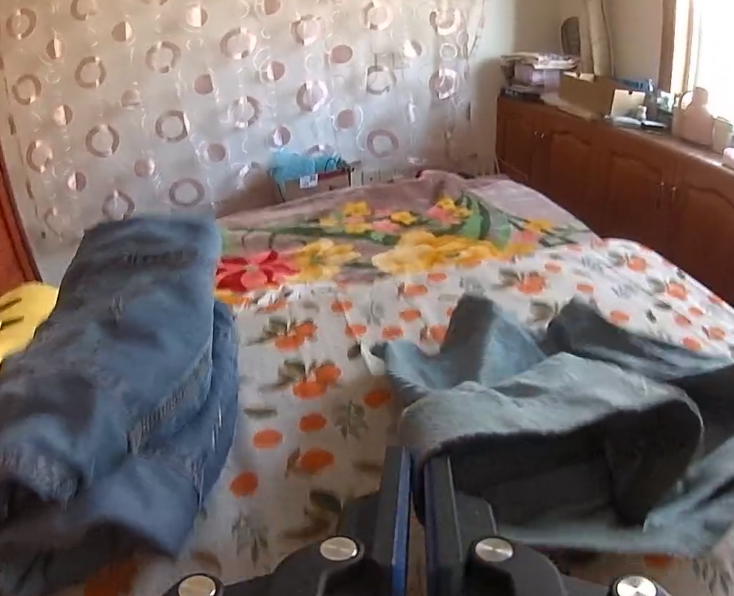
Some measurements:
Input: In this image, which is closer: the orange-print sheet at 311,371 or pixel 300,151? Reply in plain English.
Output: Should be the orange-print sheet at 311,371.
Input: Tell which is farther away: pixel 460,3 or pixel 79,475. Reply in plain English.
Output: Pixel 460,3 is the more distant one.
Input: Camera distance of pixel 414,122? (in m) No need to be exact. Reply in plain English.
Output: Around 2.1 m.
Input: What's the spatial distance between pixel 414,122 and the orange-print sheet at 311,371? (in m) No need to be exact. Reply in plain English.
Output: They're about 2.0 m apart.
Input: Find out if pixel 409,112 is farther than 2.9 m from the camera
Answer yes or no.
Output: No
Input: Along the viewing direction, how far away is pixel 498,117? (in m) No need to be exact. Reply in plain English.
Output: Close to 2.2 m.
